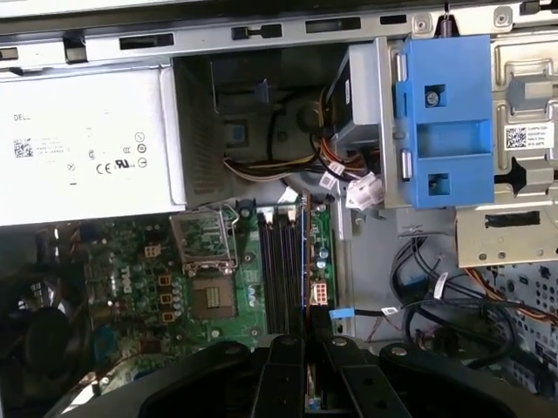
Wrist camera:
How much more depth does the silver processor socket at 209,252 have than the spot at 392,50 (cm)? Tell me briefly.

15.9 centimetres more distance.

farther from camera: the spot at 133,205 than the spot at 137,266? (yes/no)

No.

What's the camera's distance to the green motherboard at 131,288 (cm)? Tell me briefly.

I'd say 33.8 centimetres.

dist the green motherboard at 131,288 to the silver processor socket at 209,252 (cm)? Tell me briefly.

That's roughly 8.7 centimetres.

Depth-wise, the spot at 72,369 or the spot at 464,69: which comes first? Tell me briefly.

the spot at 464,69

The spot at 137,266 to the spot at 123,28, how far (cm)? Tell me briefly.

Somewhere around 22.3 centimetres.

Need depth of the spot at 123,28 from the camera. Measure in cm. Tell me briefly.

It's roughly 16.7 centimetres from the lens.

Estimate depth: the spot at 338,40. Measure in cm. Tell me briefly.

Approximately 17.0 centimetres.

